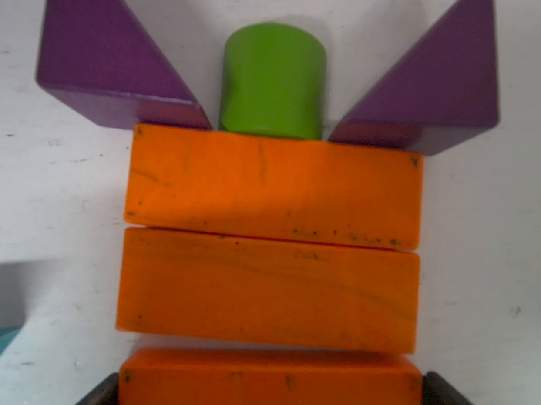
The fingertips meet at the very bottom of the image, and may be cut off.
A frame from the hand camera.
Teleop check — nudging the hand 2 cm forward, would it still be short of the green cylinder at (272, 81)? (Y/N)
Y
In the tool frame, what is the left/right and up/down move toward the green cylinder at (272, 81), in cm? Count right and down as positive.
(-0.1, -8.4)
